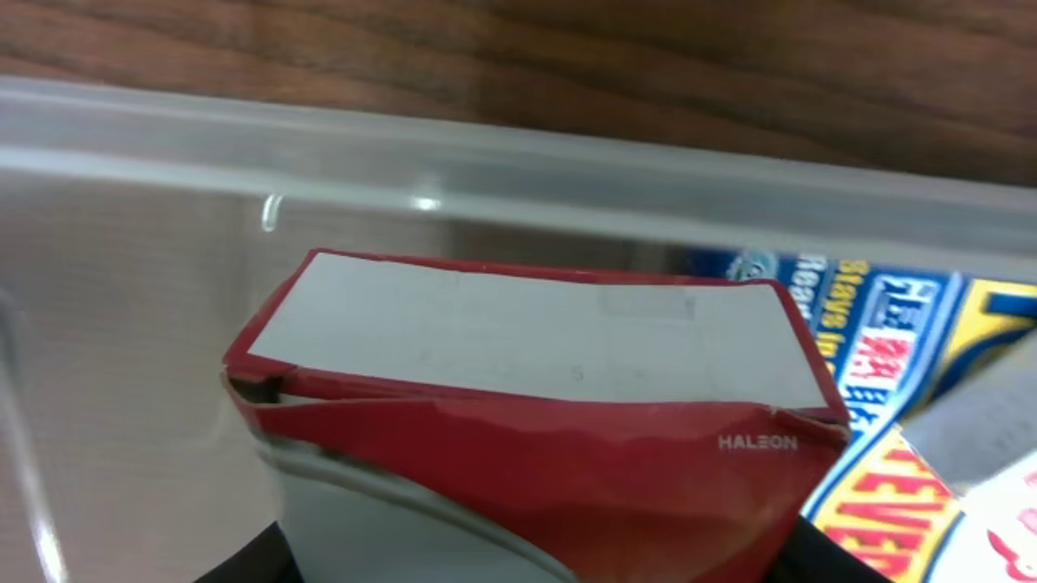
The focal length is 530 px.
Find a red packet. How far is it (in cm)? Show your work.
Location: (530, 423)
Opposite edges: (245, 417), (846, 417)
Apparent size = 846 - 245 = 601 px
Physical size ≈ 6.7 cm
Depth = focal length × physical size / apparent size = 530 × 6.7 / 601 = 5.9 cm
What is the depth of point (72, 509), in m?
0.18
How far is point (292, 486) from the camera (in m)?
0.06
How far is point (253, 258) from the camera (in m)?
0.15
